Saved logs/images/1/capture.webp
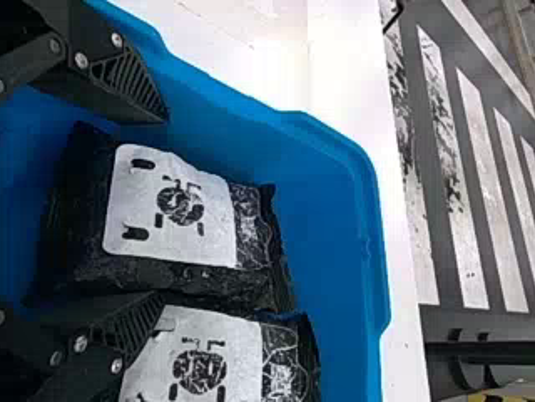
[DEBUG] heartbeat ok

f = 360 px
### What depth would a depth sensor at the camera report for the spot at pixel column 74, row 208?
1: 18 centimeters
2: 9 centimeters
1: 18 centimeters

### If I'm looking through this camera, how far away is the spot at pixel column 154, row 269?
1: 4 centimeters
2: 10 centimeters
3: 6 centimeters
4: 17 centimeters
4: 17 centimeters

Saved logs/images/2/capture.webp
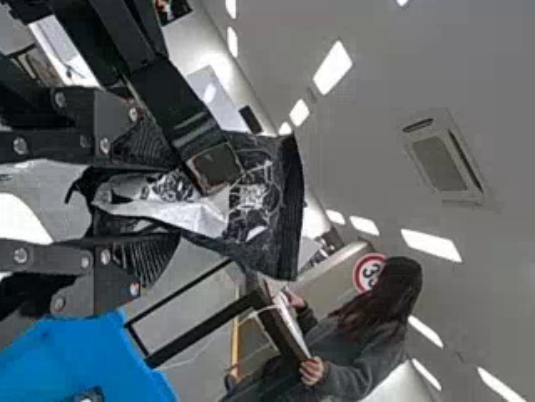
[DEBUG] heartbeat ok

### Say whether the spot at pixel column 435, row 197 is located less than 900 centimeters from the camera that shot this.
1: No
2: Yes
2: Yes

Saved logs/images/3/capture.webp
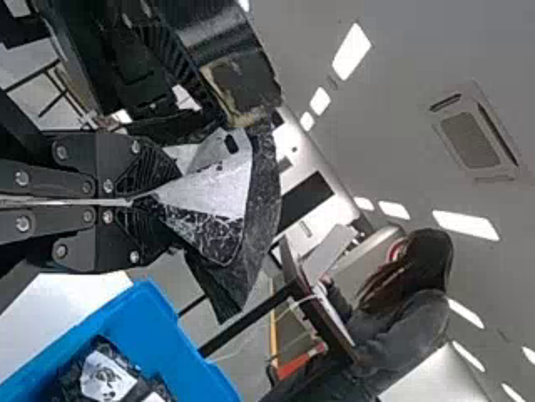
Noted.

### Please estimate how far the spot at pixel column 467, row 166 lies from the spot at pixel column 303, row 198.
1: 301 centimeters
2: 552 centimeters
2: 552 centimeters

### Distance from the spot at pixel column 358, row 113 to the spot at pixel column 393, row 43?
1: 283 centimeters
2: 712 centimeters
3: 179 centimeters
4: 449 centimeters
3: 179 centimeters

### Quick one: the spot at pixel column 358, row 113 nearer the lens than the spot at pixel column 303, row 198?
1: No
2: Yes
2: Yes

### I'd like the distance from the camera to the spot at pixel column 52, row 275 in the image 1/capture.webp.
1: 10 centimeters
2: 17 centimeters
2: 17 centimeters

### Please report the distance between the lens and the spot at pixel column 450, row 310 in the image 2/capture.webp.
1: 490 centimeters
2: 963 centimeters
1: 490 centimeters

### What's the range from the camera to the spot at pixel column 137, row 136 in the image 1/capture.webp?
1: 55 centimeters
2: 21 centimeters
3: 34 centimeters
2: 21 centimeters

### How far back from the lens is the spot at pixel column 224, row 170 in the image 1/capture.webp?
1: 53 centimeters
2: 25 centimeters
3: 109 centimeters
2: 25 centimeters

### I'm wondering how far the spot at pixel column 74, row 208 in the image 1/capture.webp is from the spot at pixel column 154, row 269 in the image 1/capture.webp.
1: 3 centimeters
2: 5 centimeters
2: 5 centimeters

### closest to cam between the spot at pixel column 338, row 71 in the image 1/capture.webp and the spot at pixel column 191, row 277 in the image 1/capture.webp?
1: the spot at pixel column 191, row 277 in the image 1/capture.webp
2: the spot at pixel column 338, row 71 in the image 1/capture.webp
1: the spot at pixel column 191, row 277 in the image 1/capture.webp

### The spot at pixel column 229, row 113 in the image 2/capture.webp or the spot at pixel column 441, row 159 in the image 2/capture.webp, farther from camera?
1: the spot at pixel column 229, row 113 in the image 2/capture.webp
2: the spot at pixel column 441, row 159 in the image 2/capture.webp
1: the spot at pixel column 229, row 113 in the image 2/capture.webp

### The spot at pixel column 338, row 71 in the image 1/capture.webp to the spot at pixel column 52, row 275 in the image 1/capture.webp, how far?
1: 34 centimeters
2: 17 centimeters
1: 34 centimeters

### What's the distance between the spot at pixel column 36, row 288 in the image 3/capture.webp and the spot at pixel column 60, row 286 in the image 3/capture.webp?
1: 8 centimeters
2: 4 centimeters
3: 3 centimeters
2: 4 centimeters

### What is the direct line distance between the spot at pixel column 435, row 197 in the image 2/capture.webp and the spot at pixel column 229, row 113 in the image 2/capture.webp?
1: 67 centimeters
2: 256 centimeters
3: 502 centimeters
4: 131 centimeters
3: 502 centimeters

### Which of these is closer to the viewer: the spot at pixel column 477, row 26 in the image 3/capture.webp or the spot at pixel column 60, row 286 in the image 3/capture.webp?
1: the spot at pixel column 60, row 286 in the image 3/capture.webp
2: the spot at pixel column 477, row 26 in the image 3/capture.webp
1: the spot at pixel column 60, row 286 in the image 3/capture.webp

